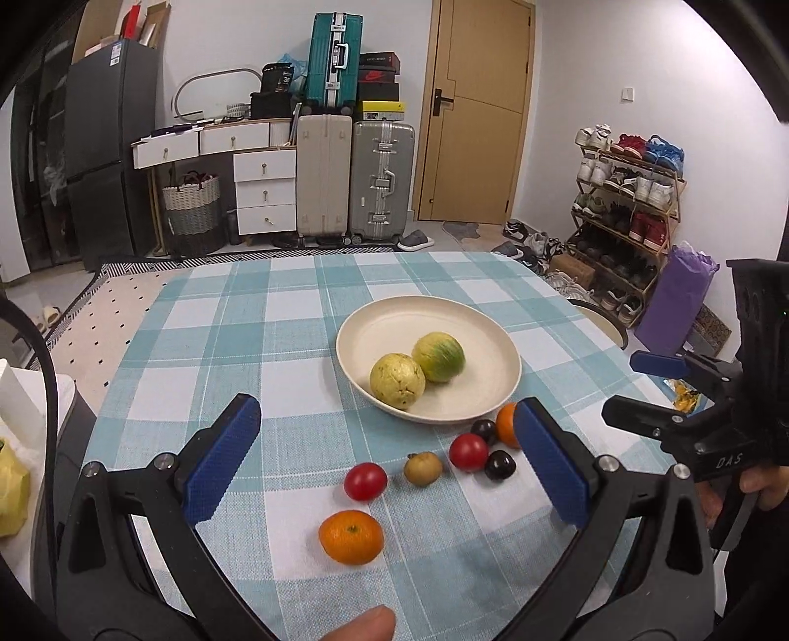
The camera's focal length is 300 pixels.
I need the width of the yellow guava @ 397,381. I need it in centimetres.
Around 5.3 centimetres.
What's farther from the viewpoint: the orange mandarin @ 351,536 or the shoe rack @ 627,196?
The shoe rack.
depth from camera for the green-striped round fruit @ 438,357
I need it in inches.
Around 12.1 inches.
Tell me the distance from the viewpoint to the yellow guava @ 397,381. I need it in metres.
Around 0.271 metres.
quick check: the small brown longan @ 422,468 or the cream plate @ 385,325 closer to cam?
The small brown longan.
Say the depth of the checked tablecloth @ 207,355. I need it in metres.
Around 0.337 metres.
